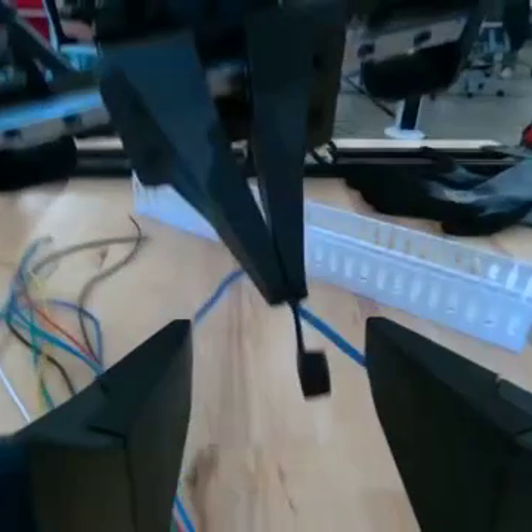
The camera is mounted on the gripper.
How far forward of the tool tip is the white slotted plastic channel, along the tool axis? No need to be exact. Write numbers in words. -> Twenty-four centimetres.
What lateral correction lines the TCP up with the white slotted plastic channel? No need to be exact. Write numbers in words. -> Right by thirteen centimetres.
